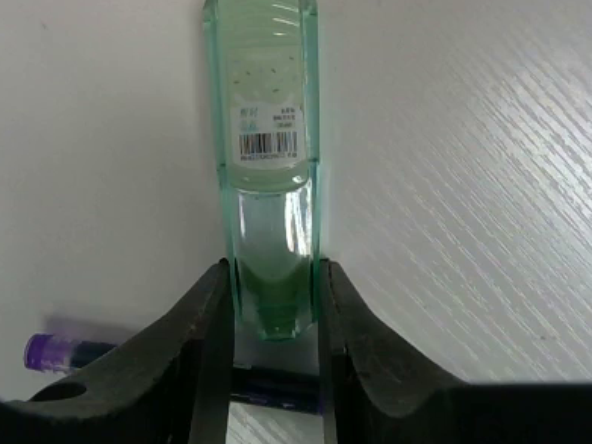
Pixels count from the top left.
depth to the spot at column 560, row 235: 14.2 cm.
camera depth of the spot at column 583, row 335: 14.5 cm.
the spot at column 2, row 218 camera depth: 15.6 cm.
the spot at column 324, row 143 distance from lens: 14.5 cm.
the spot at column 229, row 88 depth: 13.3 cm.
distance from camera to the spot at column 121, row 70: 14.8 cm.
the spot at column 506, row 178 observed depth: 14.2 cm.
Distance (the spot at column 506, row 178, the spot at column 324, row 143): 4.4 cm.
